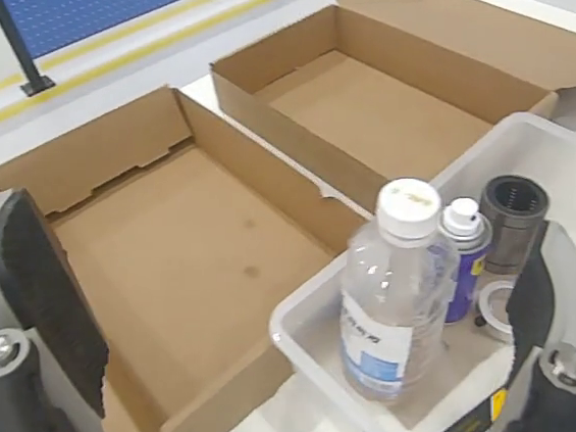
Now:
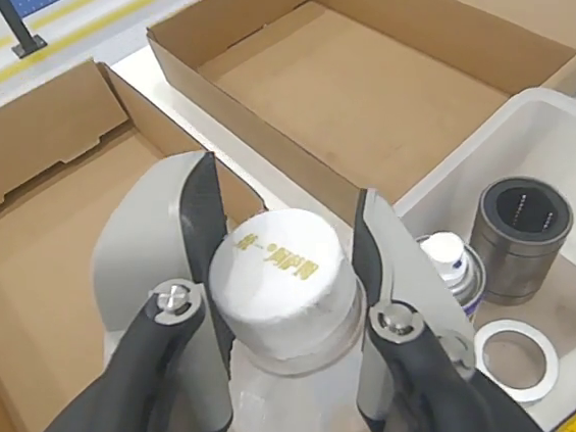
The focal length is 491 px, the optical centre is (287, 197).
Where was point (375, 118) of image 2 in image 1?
[393, 141]
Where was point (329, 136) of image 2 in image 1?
[357, 153]
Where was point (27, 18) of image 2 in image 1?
[38, 59]
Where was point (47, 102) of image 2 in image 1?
[132, 116]
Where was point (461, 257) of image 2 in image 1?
[475, 214]
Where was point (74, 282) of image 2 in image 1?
[157, 257]
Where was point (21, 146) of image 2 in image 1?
[109, 150]
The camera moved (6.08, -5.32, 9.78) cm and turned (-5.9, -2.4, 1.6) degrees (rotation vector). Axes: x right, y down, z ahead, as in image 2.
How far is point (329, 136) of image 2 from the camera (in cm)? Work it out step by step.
In image 1: (357, 153)
Lens distortion: small
With the camera's turn undone = (357, 153) rotated by (5.9, 2.4, -1.6) degrees = (377, 99)
Shift in x = 377 − 329 = 48 px
Pixels from centre = 377 − 287 = 90 px
Depth = (focal length × move right − pixels from centre × move ahead) ÷ shift = (491 × 6.08 − 90 × 9.78) ÷ 48 = (2985.28 − 880.2) ÷ 48 = 2105.08 ÷ 48 = 43.9 cm
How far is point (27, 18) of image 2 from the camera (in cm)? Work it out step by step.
In image 1: (38, 59)
Lens distortion: too large to triangulate
Estimated depth ≈ 215.6 cm
